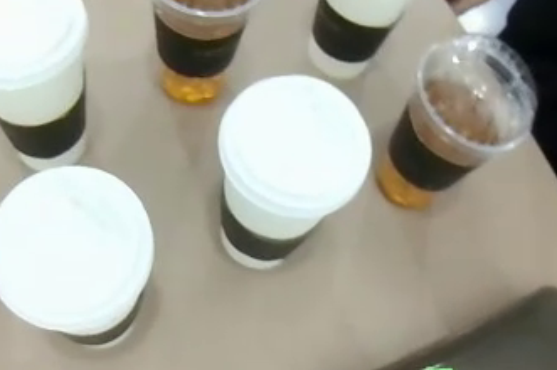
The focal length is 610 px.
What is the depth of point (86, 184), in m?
0.317
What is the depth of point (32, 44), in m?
0.348
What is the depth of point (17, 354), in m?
0.435
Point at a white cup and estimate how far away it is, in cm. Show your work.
Position in the image: (293, 140)
Edges: (225, 173), (368, 170)
Size in pixels = √((368 - 225)² + (173 - 170)²) = 143 px
Actual size ≈ 8.3 cm
Depth = focal length · actual size / size in pixels = 610 · 8.3 / 143 = 35.4 cm
